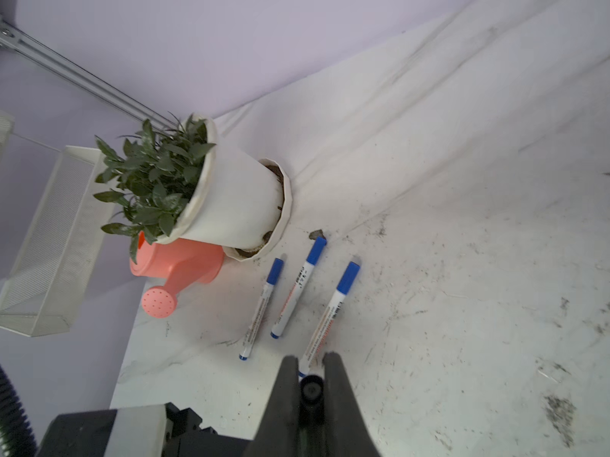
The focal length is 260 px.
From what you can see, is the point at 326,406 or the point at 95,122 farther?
the point at 95,122

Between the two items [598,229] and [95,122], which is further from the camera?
[95,122]

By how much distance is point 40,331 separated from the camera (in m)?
0.439

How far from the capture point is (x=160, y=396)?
0.485 metres

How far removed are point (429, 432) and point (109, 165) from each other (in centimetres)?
38.4

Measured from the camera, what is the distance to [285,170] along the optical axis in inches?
16.48

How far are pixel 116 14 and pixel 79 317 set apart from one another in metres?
0.586

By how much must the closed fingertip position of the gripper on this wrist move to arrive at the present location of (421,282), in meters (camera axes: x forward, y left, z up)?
(0.155, -0.113, -0.001)

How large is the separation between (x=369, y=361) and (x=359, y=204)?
16.4 centimetres

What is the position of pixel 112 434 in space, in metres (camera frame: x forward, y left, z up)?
(0.116, 0.084, -0.084)

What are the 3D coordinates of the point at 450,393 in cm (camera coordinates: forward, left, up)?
(21.7, -12.3, -13.0)

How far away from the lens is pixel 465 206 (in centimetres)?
24.2

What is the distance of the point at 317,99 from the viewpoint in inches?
16.24

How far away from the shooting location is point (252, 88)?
1.675 ft

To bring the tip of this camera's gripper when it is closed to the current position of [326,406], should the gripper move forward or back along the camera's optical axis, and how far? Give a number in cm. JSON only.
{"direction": "back", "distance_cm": 2.1}

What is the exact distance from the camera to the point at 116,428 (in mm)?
117

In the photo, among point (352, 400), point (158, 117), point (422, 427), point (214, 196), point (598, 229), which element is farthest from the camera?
point (158, 117)

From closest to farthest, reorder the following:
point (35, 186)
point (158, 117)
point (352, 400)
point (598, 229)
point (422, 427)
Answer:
point (352, 400) → point (598, 229) → point (422, 427) → point (35, 186) → point (158, 117)

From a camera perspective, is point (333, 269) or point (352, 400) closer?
point (352, 400)

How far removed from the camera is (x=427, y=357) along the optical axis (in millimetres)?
233

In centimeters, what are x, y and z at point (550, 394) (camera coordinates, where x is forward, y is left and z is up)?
(18.1, -17.4, -11.0)

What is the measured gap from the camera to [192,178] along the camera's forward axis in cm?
28.6

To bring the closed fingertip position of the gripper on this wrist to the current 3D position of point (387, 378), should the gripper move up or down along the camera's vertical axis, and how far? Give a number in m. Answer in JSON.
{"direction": "down", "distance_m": 0.087}

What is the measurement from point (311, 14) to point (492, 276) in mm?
370

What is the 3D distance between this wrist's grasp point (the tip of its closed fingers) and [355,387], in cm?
20.6

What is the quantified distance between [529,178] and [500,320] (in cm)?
11.6

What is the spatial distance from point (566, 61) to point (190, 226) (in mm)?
396
